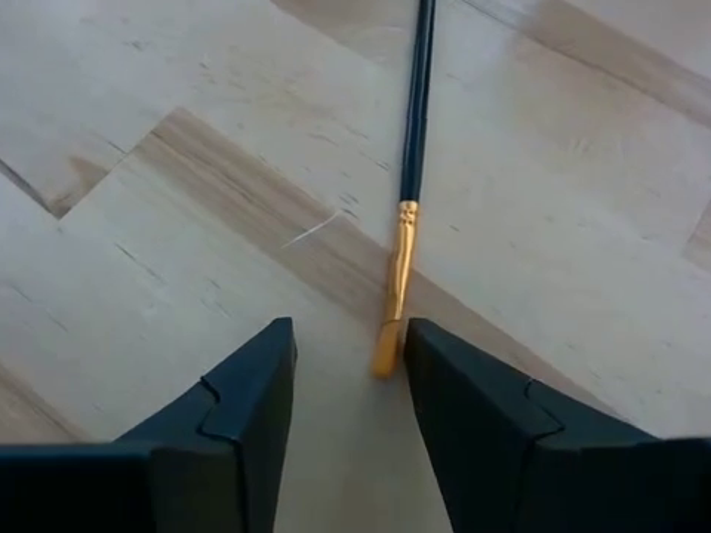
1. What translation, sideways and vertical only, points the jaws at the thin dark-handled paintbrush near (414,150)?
0.015m right, 0.039m up
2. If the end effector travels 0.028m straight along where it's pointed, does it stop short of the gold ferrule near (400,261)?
no
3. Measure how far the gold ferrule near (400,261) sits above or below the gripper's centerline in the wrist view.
0.015m up
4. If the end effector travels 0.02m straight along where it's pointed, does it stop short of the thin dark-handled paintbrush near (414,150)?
yes
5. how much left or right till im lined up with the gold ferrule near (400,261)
0.010m right
